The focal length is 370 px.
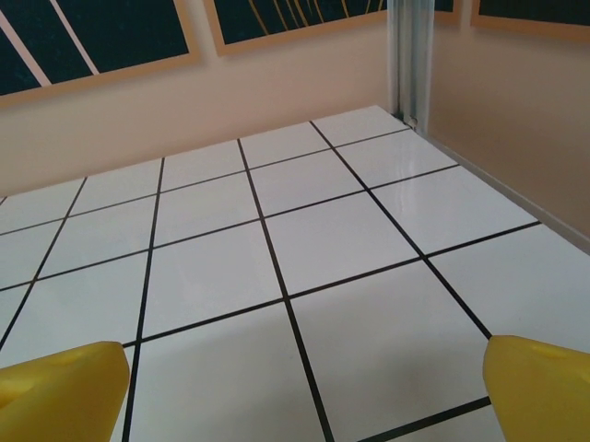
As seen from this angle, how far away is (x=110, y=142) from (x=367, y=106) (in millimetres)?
345

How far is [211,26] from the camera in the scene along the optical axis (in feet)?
1.38

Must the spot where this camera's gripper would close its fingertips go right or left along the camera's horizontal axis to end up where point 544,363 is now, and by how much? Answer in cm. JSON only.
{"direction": "right", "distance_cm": 4.8}

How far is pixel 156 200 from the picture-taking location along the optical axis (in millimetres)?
387

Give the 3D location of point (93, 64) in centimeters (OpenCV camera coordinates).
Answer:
(-22.8, -18.2, 40.9)

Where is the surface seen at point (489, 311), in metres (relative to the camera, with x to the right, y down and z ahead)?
(0.114, 0.051, 0.212)

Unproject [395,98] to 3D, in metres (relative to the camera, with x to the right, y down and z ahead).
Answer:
(0.140, -0.177, 0.506)

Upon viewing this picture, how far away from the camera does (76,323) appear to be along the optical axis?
0.26 meters

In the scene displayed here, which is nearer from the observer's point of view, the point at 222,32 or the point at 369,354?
the point at 369,354

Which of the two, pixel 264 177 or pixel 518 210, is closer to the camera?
pixel 518 210

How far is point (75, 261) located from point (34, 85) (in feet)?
0.76

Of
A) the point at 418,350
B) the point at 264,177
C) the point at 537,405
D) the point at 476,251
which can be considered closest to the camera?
the point at 537,405

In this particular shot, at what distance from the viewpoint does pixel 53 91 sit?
41.2 centimetres

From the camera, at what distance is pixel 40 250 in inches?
13.53

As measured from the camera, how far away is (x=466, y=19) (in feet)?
1.26

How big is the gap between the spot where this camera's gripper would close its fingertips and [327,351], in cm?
12.2

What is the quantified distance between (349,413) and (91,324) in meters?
0.19

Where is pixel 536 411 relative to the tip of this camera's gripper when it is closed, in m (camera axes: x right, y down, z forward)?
(0.047, 0.003, -0.020)

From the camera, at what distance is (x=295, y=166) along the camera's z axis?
399 mm

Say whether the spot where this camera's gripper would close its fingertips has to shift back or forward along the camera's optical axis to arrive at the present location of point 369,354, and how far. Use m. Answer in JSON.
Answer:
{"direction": "forward", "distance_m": 0.109}

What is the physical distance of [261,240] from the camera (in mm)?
302

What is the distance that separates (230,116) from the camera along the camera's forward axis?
477 mm

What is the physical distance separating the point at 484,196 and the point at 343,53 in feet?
0.91

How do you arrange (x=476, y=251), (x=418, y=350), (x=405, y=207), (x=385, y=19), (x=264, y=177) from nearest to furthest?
(x=418, y=350) < (x=476, y=251) < (x=405, y=207) < (x=264, y=177) < (x=385, y=19)

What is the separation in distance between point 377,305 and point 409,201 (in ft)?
0.39

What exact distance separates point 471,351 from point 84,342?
0.792ft

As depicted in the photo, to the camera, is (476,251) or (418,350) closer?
(418,350)
